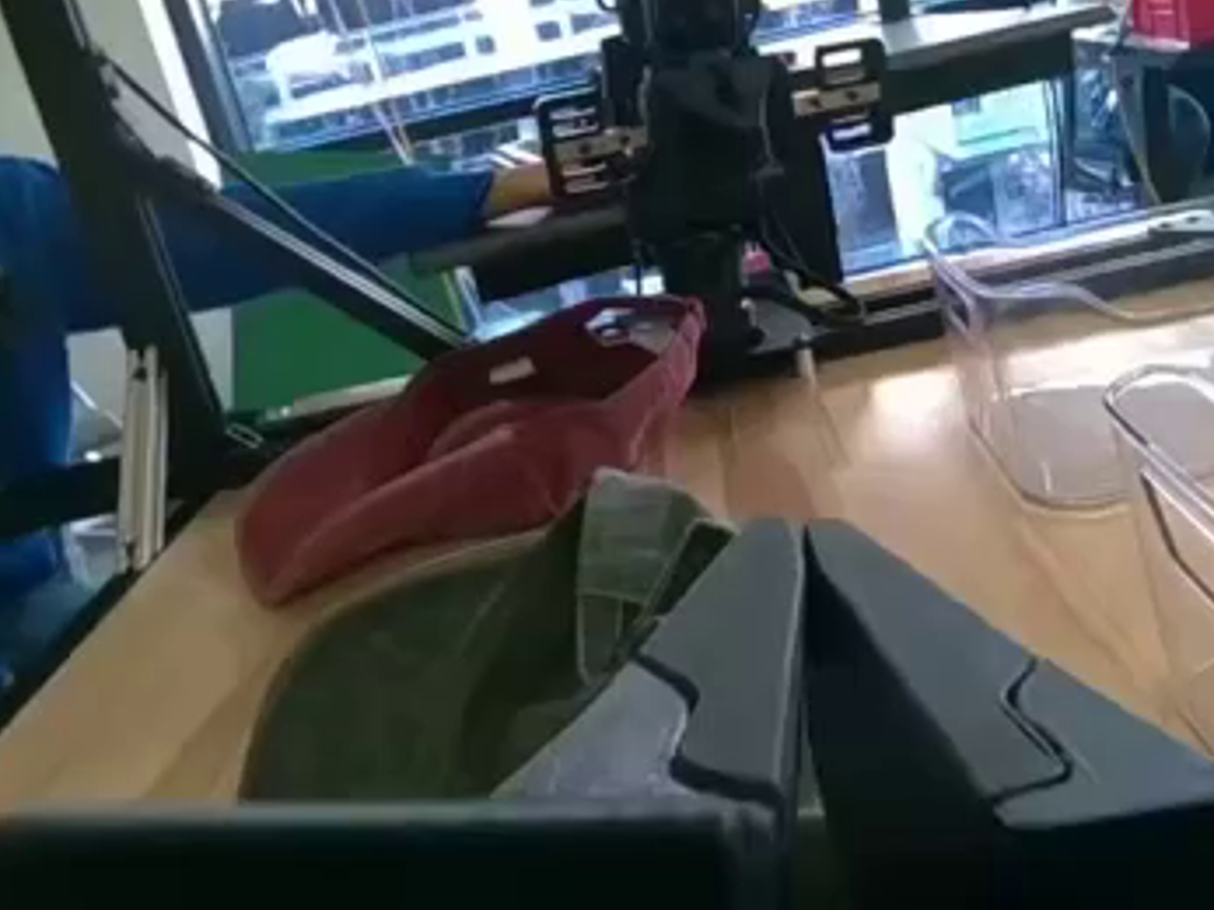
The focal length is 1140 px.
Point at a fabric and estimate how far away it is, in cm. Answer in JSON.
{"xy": [463, 463], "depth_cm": 62.0}
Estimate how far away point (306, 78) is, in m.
3.30
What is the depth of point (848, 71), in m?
0.60
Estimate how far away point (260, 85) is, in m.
3.30
